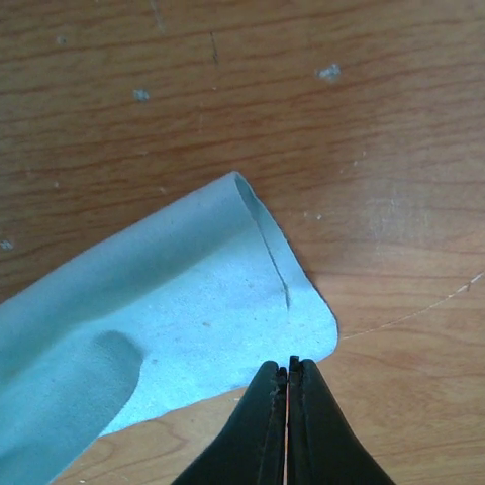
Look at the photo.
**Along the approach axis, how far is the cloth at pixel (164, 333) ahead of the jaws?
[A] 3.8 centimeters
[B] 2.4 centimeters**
B

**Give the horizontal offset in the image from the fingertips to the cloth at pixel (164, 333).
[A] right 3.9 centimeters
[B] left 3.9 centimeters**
B

